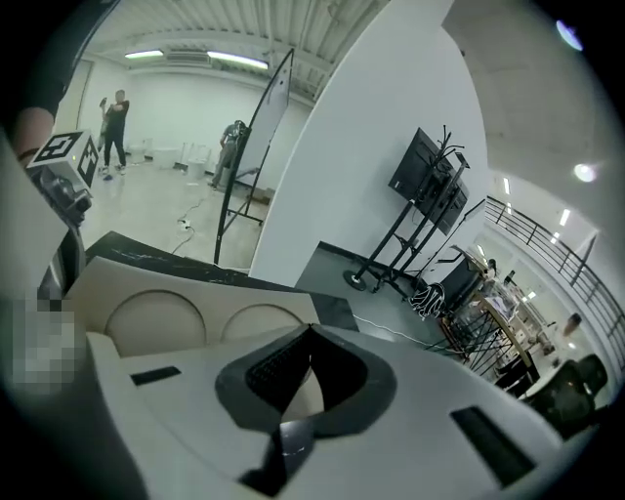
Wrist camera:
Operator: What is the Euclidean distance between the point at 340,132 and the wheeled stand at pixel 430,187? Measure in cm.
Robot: 133.0 centimeters
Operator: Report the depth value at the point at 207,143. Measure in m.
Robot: 2.275 meters
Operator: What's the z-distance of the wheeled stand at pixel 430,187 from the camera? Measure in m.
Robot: 1.157 meters
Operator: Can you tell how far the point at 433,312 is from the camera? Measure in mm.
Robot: 1536 millimeters
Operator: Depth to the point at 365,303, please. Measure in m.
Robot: 1.341 meters
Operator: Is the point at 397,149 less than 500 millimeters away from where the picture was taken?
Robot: no
